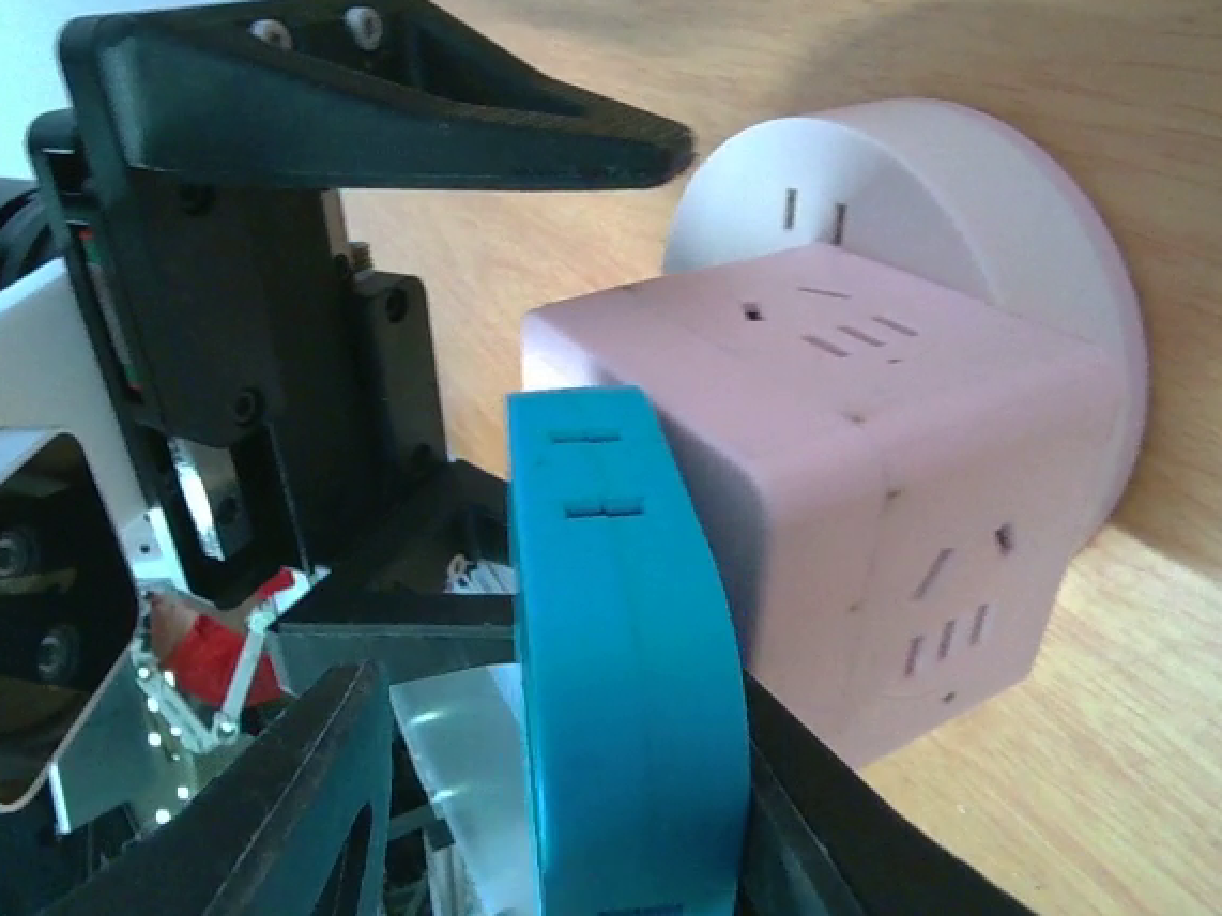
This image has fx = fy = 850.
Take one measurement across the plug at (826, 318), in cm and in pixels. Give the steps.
Actual span ≈ 10.2 cm
Edges: (705, 165), (1051, 603)
Span in pixels = √((1051 − 705)² + (603 − 165)²) = 558 px
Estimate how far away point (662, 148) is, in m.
0.110
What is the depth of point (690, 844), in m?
0.067
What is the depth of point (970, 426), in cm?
9.8
